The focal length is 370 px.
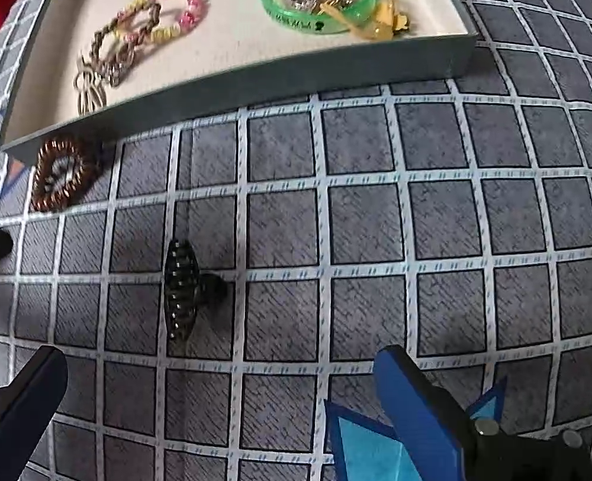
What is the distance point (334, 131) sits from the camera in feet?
0.589

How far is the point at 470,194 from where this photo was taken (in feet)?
0.534

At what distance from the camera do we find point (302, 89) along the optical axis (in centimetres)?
18.0

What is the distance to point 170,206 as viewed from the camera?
0.182 m

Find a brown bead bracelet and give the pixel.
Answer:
(63, 174)

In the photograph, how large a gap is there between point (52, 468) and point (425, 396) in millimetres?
217

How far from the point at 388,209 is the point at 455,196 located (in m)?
0.035

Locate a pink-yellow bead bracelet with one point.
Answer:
(169,10)

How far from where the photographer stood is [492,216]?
159 millimetres

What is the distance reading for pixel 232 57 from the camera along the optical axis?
0.195 m

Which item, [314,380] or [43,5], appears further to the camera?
[43,5]

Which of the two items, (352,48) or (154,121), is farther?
(154,121)

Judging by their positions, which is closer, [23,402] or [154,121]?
[23,402]

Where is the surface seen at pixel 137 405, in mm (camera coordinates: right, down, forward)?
(-77, 85, 159)

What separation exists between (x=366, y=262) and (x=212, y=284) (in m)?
0.071

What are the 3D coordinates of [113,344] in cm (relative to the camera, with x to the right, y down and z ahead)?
(-9.4, 5.6, 16.8)

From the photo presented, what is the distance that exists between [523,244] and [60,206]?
260 millimetres

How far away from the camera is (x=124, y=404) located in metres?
0.160

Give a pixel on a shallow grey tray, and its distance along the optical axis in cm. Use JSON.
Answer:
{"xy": [247, 96], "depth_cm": 17.9}

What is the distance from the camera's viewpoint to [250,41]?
0.196m
